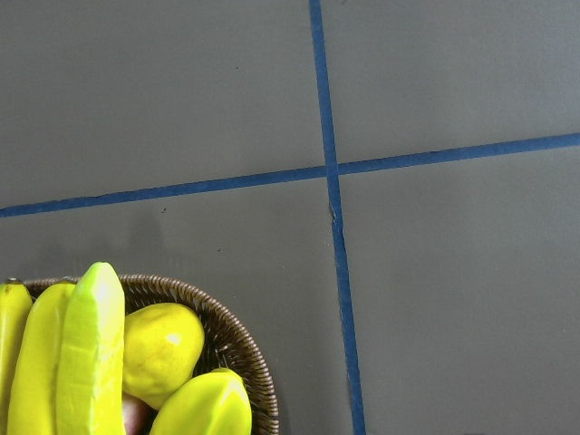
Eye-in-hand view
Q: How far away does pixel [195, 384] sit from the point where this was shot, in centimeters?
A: 31.2
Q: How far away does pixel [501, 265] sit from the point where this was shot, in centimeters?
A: 34.7
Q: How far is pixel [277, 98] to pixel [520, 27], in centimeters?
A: 21.5
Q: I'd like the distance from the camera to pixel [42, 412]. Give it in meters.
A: 0.277
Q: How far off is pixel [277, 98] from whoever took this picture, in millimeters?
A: 381
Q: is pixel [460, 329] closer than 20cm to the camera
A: No
